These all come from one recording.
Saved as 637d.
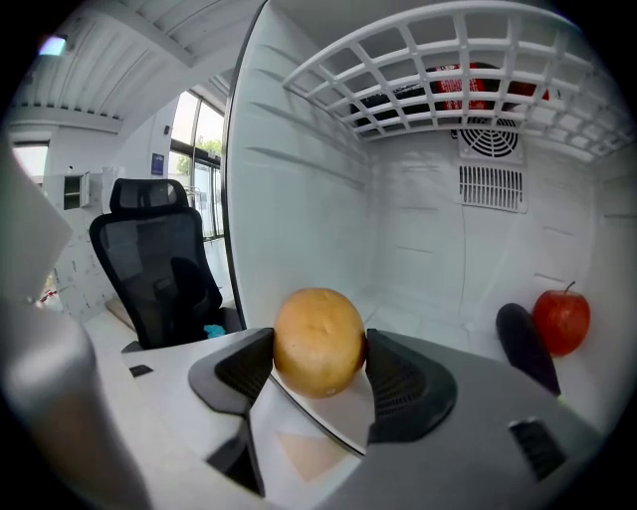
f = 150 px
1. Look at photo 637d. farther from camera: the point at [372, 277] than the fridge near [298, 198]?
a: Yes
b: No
a
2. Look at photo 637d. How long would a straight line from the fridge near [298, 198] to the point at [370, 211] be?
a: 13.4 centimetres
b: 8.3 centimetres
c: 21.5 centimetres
a
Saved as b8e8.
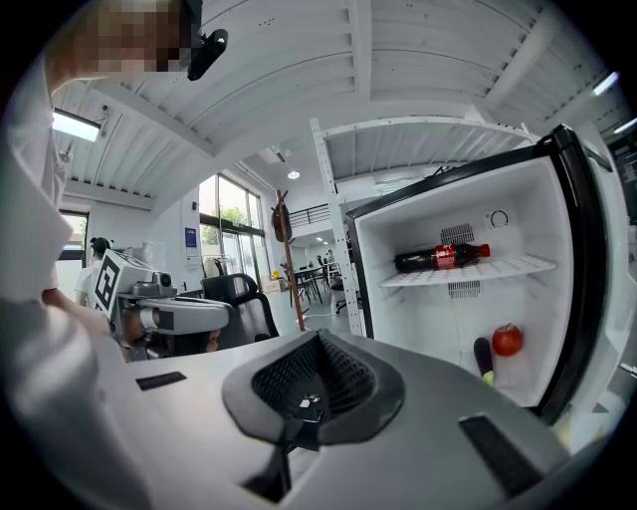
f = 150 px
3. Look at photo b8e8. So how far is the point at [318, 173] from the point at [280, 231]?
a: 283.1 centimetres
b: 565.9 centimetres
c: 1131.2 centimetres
b
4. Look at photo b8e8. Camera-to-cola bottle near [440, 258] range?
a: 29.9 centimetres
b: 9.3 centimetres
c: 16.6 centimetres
a
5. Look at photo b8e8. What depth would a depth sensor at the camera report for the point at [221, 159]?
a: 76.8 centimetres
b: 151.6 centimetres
b
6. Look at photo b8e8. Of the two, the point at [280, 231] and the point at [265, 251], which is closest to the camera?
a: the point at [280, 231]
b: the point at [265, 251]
a
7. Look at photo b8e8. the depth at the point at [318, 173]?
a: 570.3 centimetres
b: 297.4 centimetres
a
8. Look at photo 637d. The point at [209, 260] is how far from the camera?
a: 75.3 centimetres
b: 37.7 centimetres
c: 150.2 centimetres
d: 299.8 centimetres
d
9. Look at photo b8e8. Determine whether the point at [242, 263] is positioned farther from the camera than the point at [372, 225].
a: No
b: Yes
b
